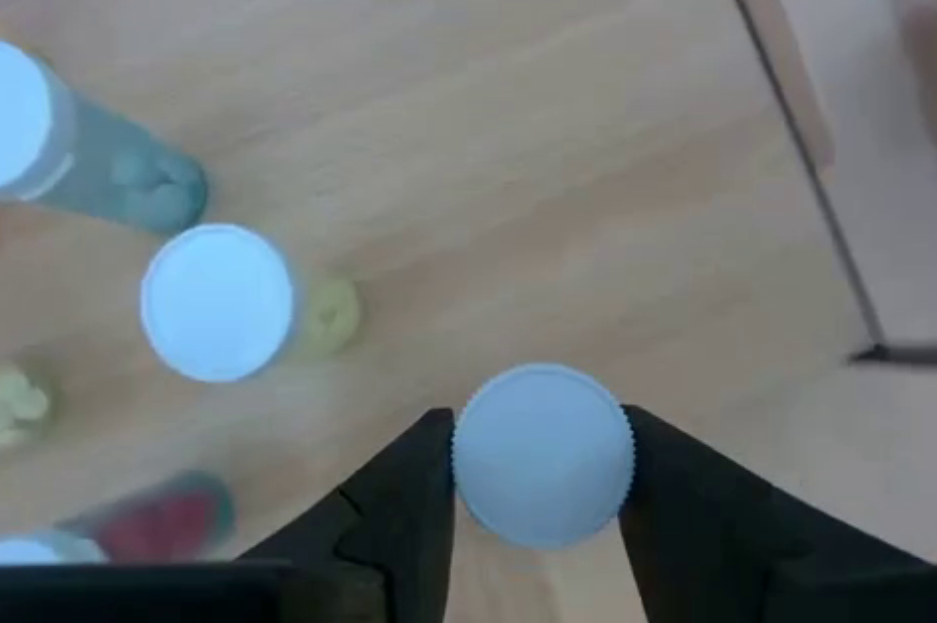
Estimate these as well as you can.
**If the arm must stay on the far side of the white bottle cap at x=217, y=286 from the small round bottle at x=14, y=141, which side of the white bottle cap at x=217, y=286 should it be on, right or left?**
right

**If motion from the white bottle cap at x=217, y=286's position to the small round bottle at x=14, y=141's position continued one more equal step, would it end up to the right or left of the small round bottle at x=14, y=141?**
left

